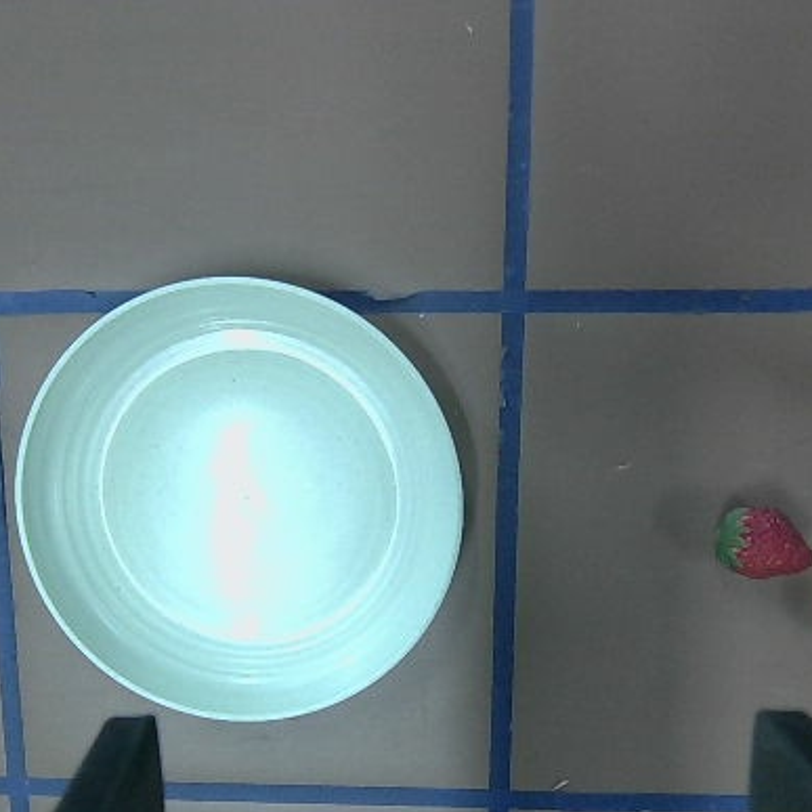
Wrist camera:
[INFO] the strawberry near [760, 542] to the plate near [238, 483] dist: 23cm
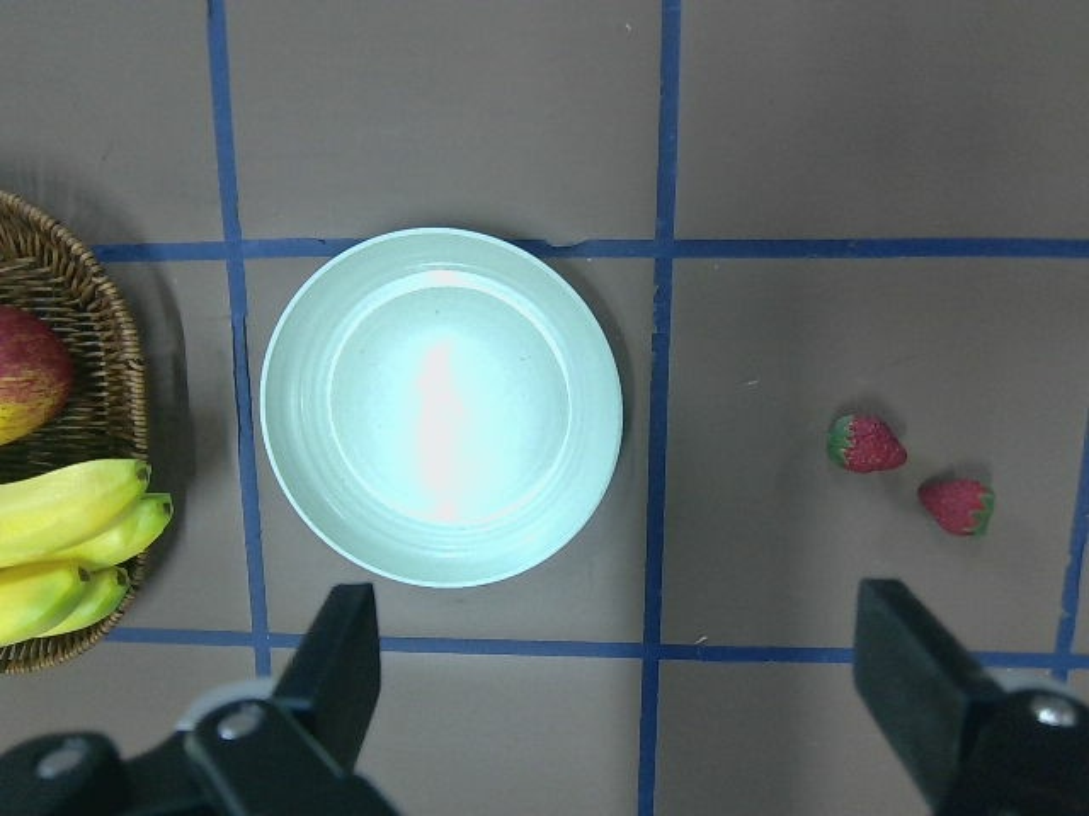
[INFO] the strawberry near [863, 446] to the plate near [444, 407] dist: 22cm
